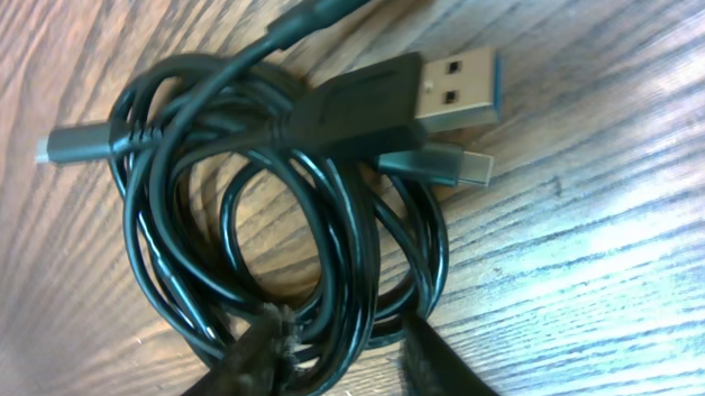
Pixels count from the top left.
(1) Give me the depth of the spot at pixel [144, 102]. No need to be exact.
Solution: 11 cm
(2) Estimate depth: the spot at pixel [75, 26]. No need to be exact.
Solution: 13 cm
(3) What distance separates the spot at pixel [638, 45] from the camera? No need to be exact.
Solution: 9 cm
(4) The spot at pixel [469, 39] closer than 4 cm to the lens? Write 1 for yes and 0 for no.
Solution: 0
